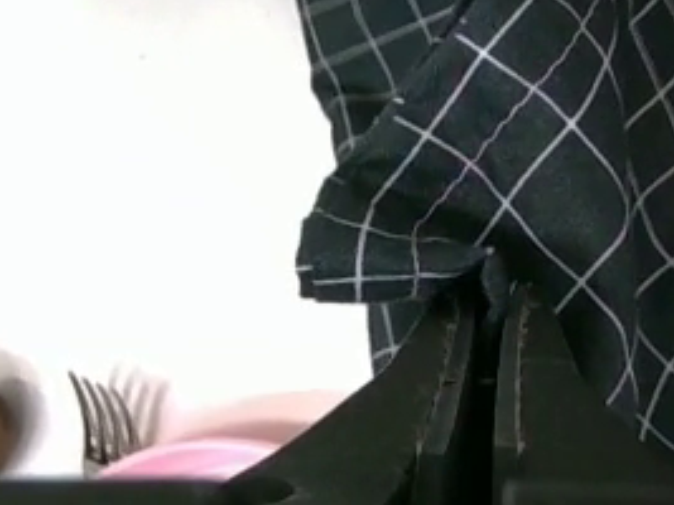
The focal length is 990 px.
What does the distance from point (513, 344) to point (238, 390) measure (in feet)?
0.836

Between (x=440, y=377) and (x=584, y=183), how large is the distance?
0.056 meters

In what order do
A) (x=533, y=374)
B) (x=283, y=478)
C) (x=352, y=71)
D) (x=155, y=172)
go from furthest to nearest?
(x=155, y=172), (x=352, y=71), (x=533, y=374), (x=283, y=478)

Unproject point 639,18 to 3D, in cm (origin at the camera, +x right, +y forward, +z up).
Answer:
(7.4, 23.2, 5.7)

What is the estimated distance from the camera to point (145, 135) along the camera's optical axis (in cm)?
36.2

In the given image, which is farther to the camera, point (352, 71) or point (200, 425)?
point (200, 425)

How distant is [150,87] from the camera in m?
0.358

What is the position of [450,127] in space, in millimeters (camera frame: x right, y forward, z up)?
(17, 148, 19)

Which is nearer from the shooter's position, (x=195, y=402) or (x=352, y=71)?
(x=352, y=71)

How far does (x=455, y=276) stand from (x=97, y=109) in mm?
256

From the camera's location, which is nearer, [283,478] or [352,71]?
[283,478]

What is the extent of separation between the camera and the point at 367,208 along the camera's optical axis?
14.9cm

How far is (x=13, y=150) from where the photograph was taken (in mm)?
392

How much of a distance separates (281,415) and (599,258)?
22.2 cm

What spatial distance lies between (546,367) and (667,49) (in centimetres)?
15.4

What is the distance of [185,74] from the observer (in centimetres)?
35.0

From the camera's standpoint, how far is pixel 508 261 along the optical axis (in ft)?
0.479

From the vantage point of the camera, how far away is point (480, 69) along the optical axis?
0.151 m

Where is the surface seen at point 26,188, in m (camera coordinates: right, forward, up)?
(-0.112, 0.392, 0.025)

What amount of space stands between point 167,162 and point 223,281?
45 millimetres

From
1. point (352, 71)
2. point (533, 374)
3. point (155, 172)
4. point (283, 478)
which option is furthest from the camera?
point (155, 172)

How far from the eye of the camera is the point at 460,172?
0.147 meters

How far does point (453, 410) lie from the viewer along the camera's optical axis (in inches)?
3.84
